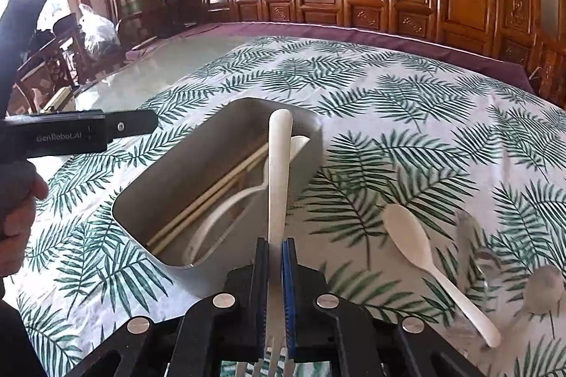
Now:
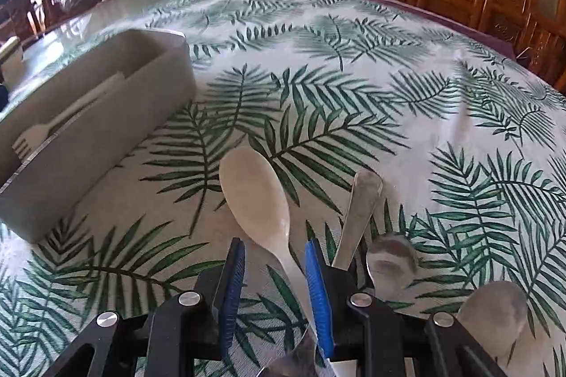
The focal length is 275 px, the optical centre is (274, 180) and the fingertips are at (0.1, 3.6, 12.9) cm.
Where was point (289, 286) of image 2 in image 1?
[438, 288]
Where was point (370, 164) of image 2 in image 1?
[460, 205]
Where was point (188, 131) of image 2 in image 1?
[333, 192]
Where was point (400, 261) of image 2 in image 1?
[489, 262]
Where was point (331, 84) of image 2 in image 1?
[418, 145]
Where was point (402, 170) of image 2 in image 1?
[478, 206]
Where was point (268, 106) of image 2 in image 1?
[384, 169]
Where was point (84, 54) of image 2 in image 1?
[201, 123]
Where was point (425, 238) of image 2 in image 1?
[499, 247]
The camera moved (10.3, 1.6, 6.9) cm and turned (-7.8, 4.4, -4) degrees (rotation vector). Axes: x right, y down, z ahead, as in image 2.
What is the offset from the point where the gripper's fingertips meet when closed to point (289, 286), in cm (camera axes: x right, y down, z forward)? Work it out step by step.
Same point in image 1: (438, 288)
Lens distortion: too large to triangulate
Depth ~ 13.0 cm
Right of the camera ~ 0.7 cm
Down from the camera ~ 5.3 cm
From the fingertips = (right, down, depth) - fingertips = (0.7, 5.3, 13.0) - (0.1, 3.6, 12.9) = (0.6, 1.7, 0.1) cm
Between the fingers? maybe
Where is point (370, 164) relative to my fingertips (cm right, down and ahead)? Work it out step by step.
Same point in image 1: (460, 205)
Lens distortion: too large to triangulate
Depth ~ 17.8 cm
Right of the camera ~ 6.4 cm
Down from the camera ~ -1.0 cm
From the fingertips = (right, down, depth) - fingertips = (6.4, -1.0, 17.8) - (0.1, 3.6, 12.9) = (6.3, -4.6, 4.9) cm
Between the fingers? no
